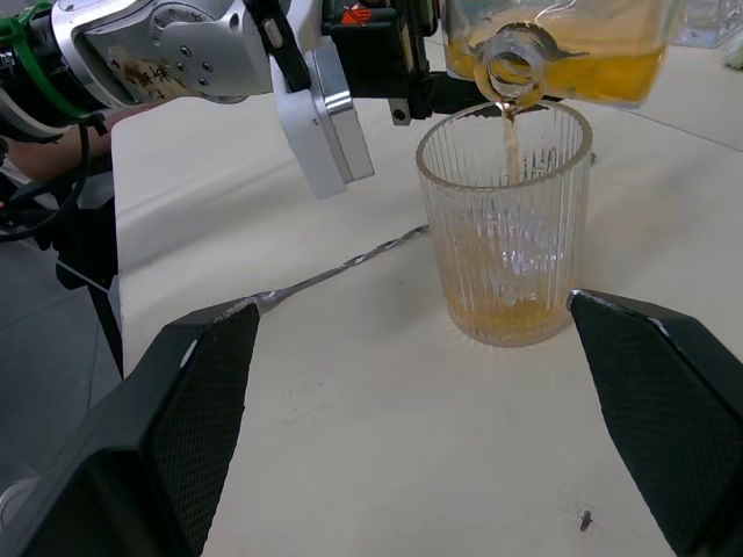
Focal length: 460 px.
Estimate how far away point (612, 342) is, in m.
0.086
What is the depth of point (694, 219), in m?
0.248
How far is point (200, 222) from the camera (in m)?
0.372
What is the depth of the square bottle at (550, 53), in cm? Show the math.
True span ≈ 8.5 cm
Opposite edges: (446, 53), (665, 53)
Span in the image = 665 - 446 = 219 px
Depth = focal length * true span / span in the image = 460 * 8.5 / 219 = 17.9 cm
